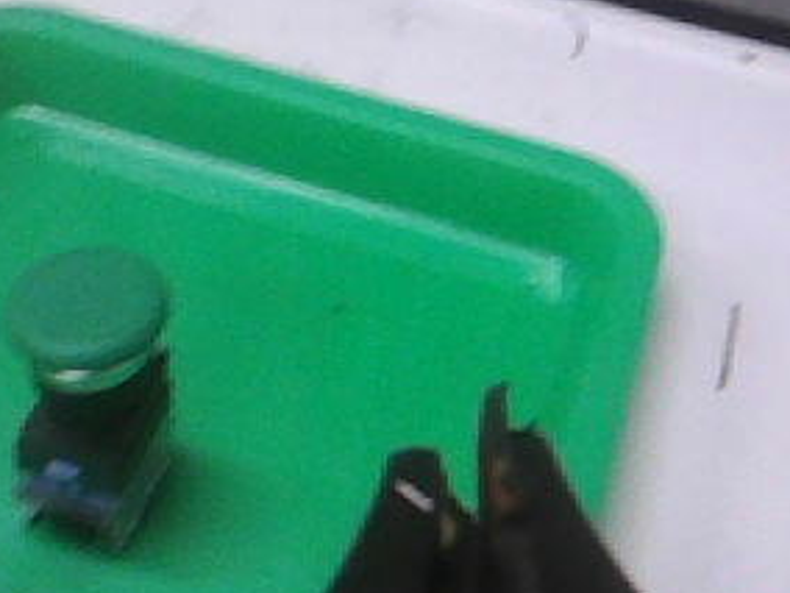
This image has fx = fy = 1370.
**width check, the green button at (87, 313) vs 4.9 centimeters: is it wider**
no

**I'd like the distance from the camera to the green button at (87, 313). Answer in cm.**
32.0 centimeters.

